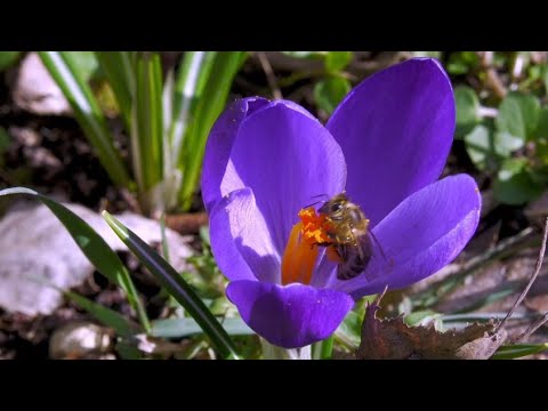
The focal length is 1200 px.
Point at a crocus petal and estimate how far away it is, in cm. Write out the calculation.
Location: (395, 134)
Edges: (364, 211), (425, 58)
Size in pixels = √((425 - 364)² + (211 - 58)²) = 165 px
True size ≈ 2.4 cm
Depth = focal length × true size / size in pixels = 1200 × 2.4 / 165 = 17.5 cm
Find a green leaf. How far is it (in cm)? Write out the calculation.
Location: (206, 120)
Edges: (183, 208), (230, 51)
Size in pixels = √((230 - 183)² + (208 - 51)²) = 164 px
True size ≈ 3.2 cm
Depth = focal length × true size / size in pixels = 1200 × 3.2 / 164 = 23.4 cm
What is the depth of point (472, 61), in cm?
27.0
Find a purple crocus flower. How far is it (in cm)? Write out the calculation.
Location: (330, 163)
Edges: (225, 273), (453, 113)
Size in pixels = √((453 - 225)² + (273 - 113)²) = 279 px
True size ≈ 4.0 cm
Depth = focal length × true size / size in pixels = 1200 × 4.0 / 279 = 17.2 cm
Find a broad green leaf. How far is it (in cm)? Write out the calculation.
Location: (175, 287)
Edges: (105, 211), (236, 357)
Size in pixels = √((236 - 105)² + (357 - 211)²) = 196 px
True size ≈ 2.8 cm
Depth = focal length × true size / size in pixels = 1200 × 2.8 / 196 = 17.1 cm
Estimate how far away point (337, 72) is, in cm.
24.8
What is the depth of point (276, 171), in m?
0.175
